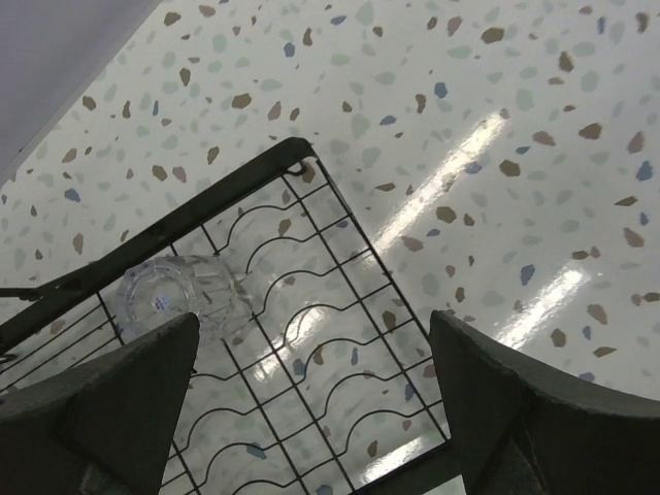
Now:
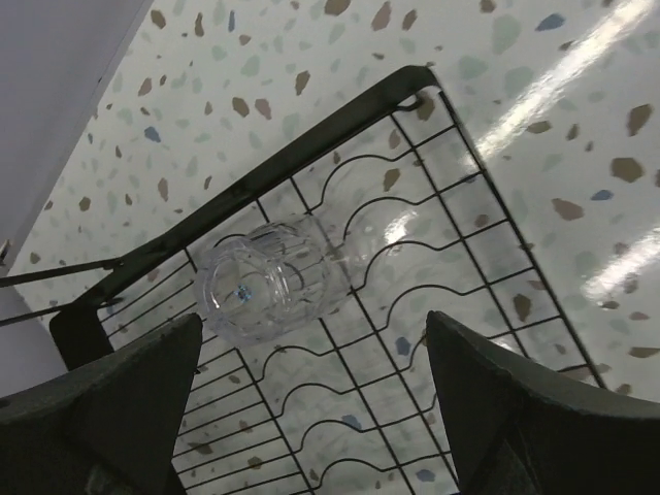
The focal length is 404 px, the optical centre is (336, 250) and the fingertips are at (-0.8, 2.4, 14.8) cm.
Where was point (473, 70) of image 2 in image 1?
[341, 148]
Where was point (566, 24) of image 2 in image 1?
[397, 121]
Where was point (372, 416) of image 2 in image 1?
[274, 432]
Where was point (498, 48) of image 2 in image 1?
[356, 135]
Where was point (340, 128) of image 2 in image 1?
[243, 184]
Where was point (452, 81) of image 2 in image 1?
[326, 156]
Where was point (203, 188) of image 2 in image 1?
[119, 240]
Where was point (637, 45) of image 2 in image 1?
[440, 136]
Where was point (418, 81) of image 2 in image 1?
[301, 151]
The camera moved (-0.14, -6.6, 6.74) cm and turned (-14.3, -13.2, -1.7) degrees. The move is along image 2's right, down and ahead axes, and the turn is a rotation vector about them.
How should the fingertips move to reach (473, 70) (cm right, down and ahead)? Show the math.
Match in image 1: (341, 148)
Lens distortion: small
With the camera's turn undone = (341, 148) rotated by (14.3, 13.2, 1.7) degrees = (447, 27)
Disparity in y = 27 − 70 = -43 px
Pixels from centre = 27 − 250 = -223 px
Depth = (focal length × move down − pixels from centre × move ahead) ÷ disparity = (404 × (-6.6) − (-223) × 6.74) ÷ (-43) = (-2666.4 − (-1503.02)) ÷ (-43) = -1163.38 ÷ (-43) = 27.1 cm
Right of the camera ≈ 9.4 cm
Down from the camera ≈ -12.3 cm
From the fingertips = (right, down, depth) − fingertips = (9.4, -12.3, 27.1) − (-0.8, 2.4, 14.8) = (10.2, -14.7, 12.3) cm
Would closing now pinch that exact spot? no
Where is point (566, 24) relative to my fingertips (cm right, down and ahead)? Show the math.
Match in image 1: (397, 121)
Lens distortion: too large to triangulate
Depth by eye ≈ 25.2 cm
Right of the camera ≈ 14.6 cm
Down from the camera ≈ -14.4 cm
From the fingertips = (right, down, depth) − fingertips = (14.6, -14.4, 25.2) − (-0.8, 2.4, 14.8) = (15.4, -16.8, 10.4) cm
Would closing now pinch that exact spot? no
